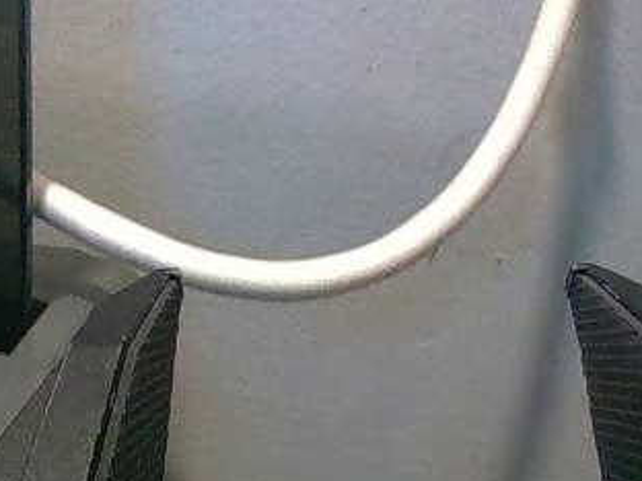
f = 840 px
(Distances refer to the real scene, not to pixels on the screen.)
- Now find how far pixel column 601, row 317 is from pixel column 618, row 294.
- 0.5 cm.
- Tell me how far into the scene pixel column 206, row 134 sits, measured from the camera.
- 49.0 cm.
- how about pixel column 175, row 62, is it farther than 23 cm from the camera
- Yes.
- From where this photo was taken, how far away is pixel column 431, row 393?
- 53.5 cm.
